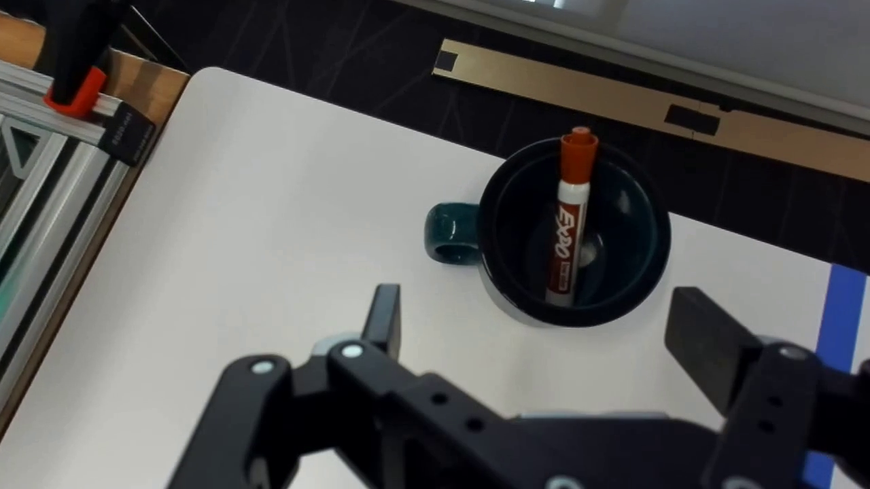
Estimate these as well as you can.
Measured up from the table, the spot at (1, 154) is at 30 millimetres.
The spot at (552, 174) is 78 millimetres above the table.
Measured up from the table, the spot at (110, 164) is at 19 millimetres.
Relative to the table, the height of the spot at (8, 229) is 38 millimetres.
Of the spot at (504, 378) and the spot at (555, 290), the spot at (504, 378) is lower.
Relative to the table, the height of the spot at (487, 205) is 89 millimetres.
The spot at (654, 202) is 91 millimetres above the table.
